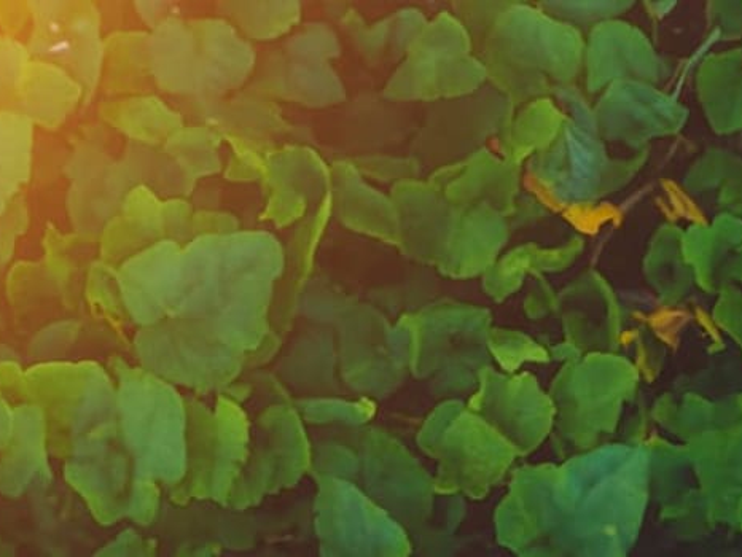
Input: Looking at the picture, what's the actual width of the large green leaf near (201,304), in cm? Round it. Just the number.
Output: 14
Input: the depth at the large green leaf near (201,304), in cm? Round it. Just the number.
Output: 179
